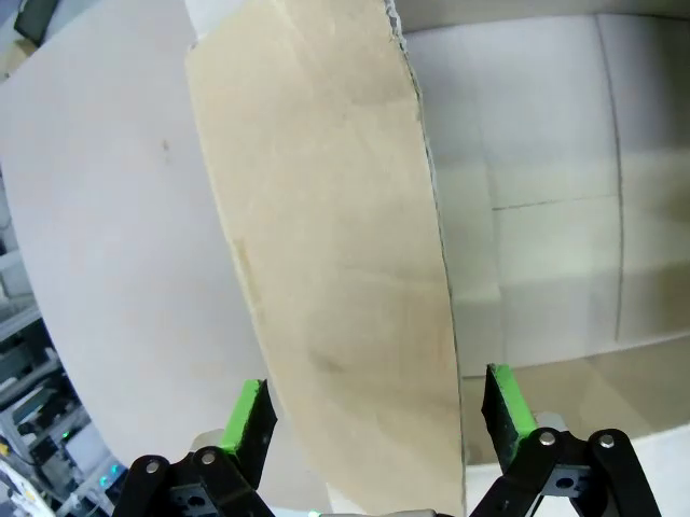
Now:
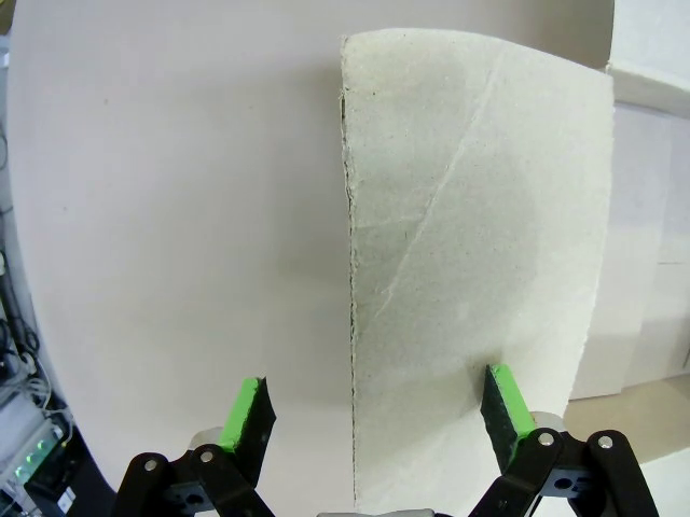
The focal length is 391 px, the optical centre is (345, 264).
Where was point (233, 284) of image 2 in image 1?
[130, 280]
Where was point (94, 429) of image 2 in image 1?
[92, 405]
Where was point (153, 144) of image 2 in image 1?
[72, 191]
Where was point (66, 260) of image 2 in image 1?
[50, 277]
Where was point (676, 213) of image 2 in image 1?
[518, 140]
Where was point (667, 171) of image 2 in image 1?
[480, 93]
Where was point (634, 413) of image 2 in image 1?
hidden
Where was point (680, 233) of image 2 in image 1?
[536, 163]
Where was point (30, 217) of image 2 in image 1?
[27, 250]
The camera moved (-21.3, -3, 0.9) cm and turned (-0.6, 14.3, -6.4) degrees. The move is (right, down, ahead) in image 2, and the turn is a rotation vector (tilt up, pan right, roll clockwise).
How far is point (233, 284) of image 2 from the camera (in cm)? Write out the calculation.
In image 1: (130, 280)
Lens distortion: too large to triangulate
Depth ≈ 27.8 cm
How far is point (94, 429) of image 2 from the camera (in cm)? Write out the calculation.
In image 1: (92, 405)
Lens distortion: too large to triangulate
Depth ≈ 34.9 cm
